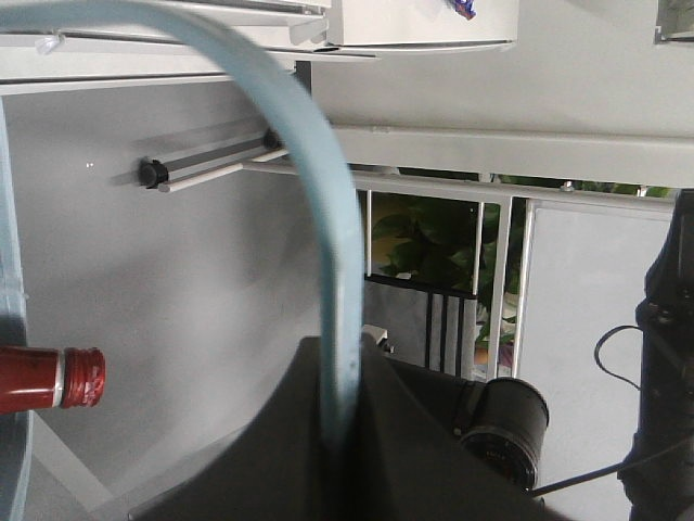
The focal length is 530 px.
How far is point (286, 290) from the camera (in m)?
1.90
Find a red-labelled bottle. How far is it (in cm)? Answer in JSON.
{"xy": [39, 379], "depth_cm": 25.0}
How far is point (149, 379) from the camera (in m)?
1.33
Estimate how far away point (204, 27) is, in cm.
7.9
